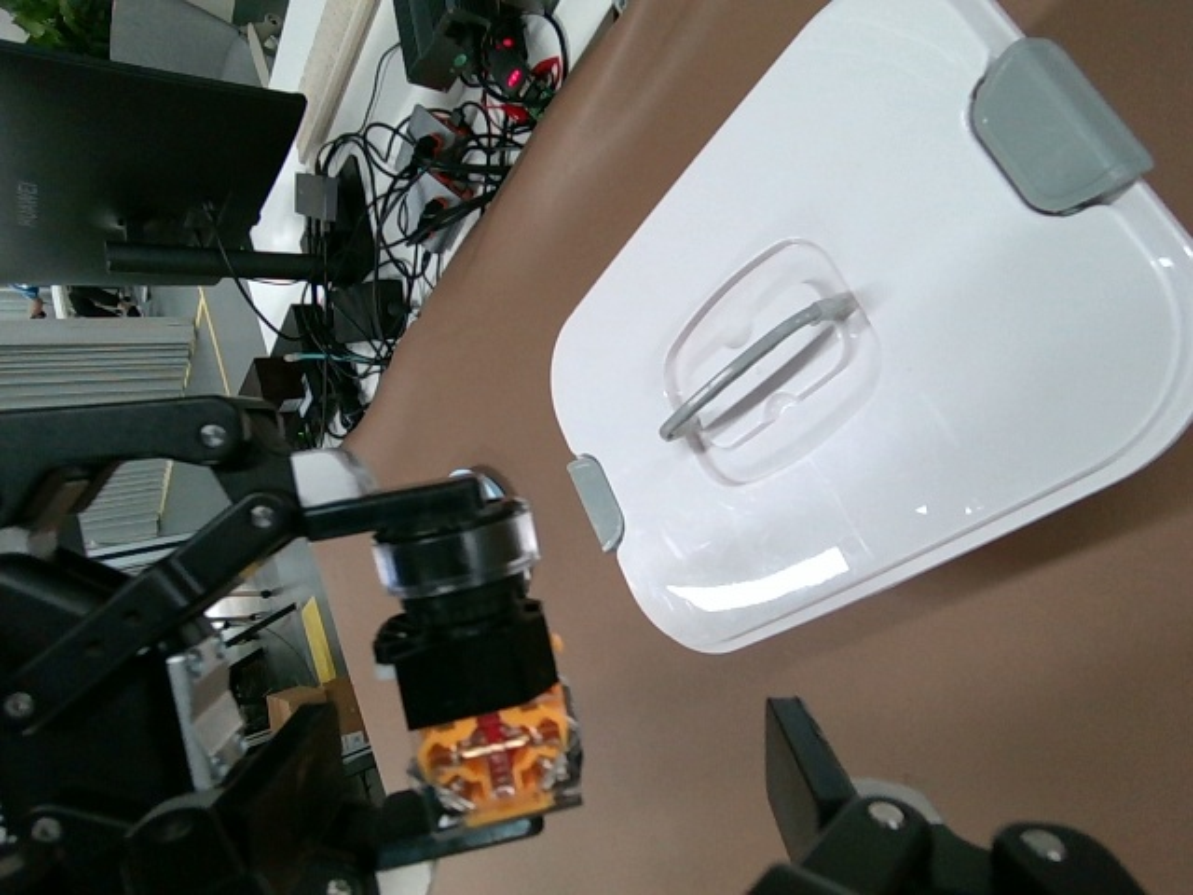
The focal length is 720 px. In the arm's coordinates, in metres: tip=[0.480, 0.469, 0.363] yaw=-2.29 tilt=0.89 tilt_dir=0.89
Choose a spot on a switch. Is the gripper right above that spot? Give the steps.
Switch: at (478, 679)
Where the gripper would land: (553, 713)
Offset right in the image ≈ -0.005 m
Offset up in the image ≈ 0.012 m
Image right, in the arm's axes = (cos(yaw), sin(yaw)) = (cos(-2.29), sin(-2.29)) = (-0.659, -0.752)
Image up, in the arm's axes = (-sin(yaw), cos(yaw)) = (0.752, -0.659)
Move = offset right × image right + offset up × image up = -0.005 × (-0.659, -0.752) + 0.012 × (0.752, -0.659) = (0.012, -0.004) m
Target = tip + move = (0.480, 0.469) + (0.012, -0.004) = (0.492, 0.465) m
Distance to move = √(0.012² + (-0.004)²) = 0.013 m
Lined up (within 0.02 m)? 0.013 < 0.02, so yes
